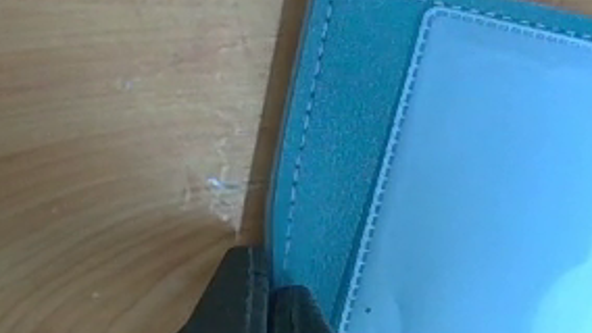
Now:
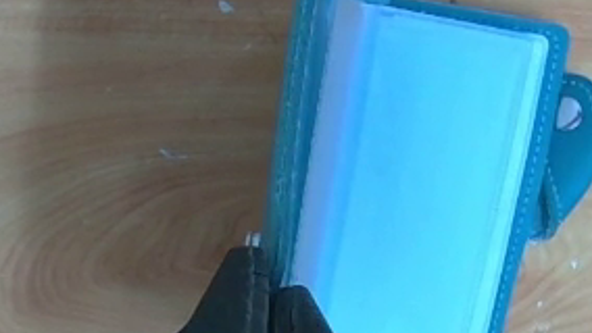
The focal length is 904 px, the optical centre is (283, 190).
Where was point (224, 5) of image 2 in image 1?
out of view
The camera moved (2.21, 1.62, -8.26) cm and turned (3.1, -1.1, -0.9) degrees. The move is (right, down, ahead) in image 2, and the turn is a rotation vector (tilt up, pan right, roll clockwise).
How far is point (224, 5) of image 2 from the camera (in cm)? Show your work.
Match in image 1: out of view, so can't triangulate
Depth by eye ≈ 22.8 cm
